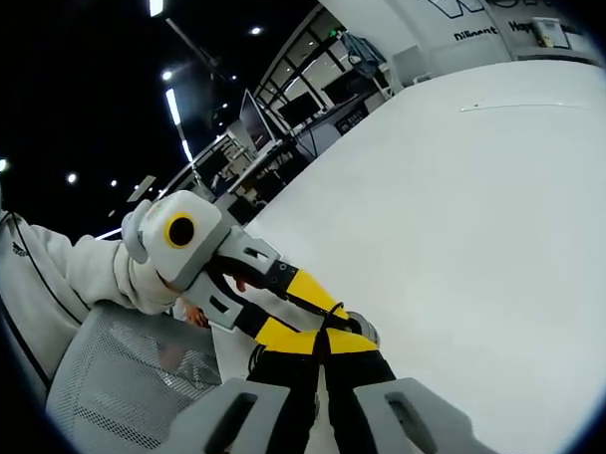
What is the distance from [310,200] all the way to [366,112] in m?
2.13

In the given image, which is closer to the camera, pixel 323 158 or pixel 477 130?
pixel 477 130

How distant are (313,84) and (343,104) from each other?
2121 millimetres

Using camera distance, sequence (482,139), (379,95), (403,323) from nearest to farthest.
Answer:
(403,323)
(482,139)
(379,95)

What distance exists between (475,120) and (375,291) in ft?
1.06

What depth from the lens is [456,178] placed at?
179mm

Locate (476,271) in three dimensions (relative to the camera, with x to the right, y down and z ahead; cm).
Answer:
(11.8, 3.0, 10.5)

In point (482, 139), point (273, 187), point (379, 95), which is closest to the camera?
point (482, 139)

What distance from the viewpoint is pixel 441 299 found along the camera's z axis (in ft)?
0.37

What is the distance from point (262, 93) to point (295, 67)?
1.36 meters

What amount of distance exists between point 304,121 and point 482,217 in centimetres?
282.9

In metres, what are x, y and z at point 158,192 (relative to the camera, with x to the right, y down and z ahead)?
(-4.148, -0.997, 4.983)

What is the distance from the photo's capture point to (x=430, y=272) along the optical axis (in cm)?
13.4

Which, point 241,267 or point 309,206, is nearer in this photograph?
point 241,267

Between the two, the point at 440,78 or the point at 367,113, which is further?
the point at 367,113

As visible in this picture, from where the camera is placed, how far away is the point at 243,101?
729 mm

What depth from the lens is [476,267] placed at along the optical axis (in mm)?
107

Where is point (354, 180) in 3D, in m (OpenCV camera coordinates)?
(0.087, -0.079, 0.345)

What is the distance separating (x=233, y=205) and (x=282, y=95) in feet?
9.19

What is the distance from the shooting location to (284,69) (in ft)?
11.94

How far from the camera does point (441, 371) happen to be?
78 mm

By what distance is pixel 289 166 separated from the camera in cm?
255.7

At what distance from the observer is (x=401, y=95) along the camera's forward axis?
2.312ft
